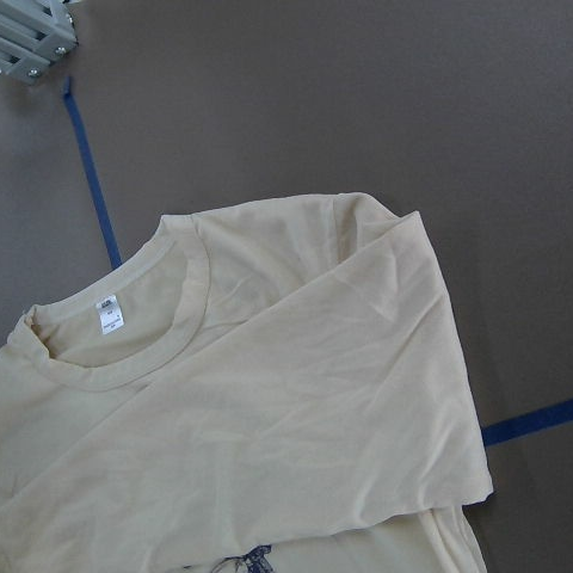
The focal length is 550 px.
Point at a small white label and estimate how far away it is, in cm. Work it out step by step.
Pixel: (110, 310)
Edges: (106, 298), (113, 330)
Apparent size = √((113 − 106)² + (330 − 298)²) = 33 px
Physical size ≈ 2.4 cm
Depth = focal length × physical size / apparent size = 550 × 2.4 / 33 = 40.0 cm
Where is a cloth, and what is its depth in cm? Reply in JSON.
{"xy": [277, 396], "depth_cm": 33.3}
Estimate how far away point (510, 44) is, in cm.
29.9
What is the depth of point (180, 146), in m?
0.39
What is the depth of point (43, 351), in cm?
42.3
